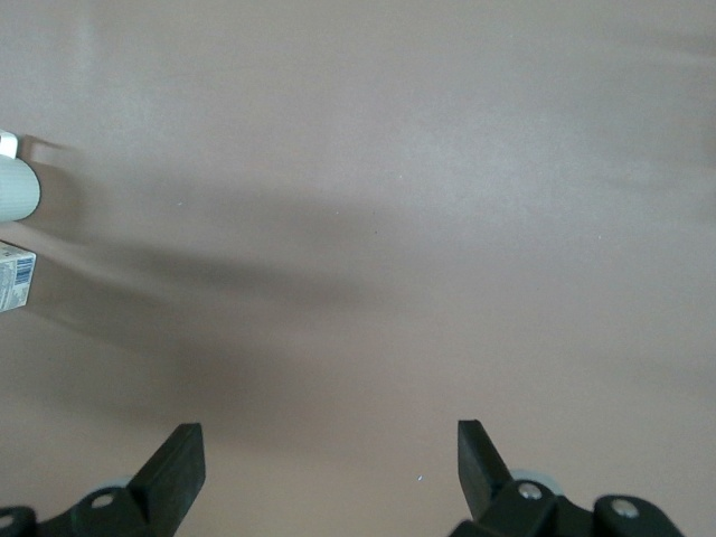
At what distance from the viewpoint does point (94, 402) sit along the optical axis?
55.8 cm

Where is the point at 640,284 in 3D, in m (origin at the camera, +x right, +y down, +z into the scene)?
(0.303, 0.016, 0.464)

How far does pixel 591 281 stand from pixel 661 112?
0.182m

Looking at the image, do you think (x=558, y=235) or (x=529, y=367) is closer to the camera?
(x=558, y=235)

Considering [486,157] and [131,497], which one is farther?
[486,157]

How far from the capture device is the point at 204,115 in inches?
18.68

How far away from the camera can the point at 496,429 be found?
1.680 ft

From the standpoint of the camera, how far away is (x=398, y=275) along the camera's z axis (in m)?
0.488

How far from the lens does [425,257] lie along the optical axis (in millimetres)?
481

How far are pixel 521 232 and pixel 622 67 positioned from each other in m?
0.187

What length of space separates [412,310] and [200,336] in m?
0.257

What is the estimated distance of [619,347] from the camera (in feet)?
1.573

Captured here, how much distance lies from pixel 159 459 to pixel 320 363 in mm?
398

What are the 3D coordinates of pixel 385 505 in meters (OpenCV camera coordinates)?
(0.031, 0.298, 0.546)

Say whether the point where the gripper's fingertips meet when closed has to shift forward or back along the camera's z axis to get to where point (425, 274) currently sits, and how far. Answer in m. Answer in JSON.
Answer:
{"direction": "forward", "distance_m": 0.321}

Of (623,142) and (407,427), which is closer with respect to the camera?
(623,142)

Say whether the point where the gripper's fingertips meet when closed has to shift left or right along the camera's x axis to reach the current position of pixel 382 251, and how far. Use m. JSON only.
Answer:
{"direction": "right", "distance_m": 0.035}

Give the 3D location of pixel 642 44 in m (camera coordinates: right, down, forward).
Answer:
(0.277, -0.222, 0.421)

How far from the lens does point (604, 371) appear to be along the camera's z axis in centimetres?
48.6

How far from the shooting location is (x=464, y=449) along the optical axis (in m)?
0.138

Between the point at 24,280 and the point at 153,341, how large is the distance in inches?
6.76

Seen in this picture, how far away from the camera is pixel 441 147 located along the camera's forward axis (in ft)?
1.501

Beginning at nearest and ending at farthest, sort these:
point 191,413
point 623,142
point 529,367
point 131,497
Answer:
point 131,497 < point 623,142 < point 529,367 < point 191,413

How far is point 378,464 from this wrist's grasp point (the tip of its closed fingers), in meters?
0.416

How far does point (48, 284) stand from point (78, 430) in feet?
0.650

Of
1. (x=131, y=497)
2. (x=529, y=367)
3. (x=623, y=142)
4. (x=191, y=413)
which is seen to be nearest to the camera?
(x=131, y=497)

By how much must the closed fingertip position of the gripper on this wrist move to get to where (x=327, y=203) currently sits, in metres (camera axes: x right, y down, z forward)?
(-0.026, -0.134, 0.316)
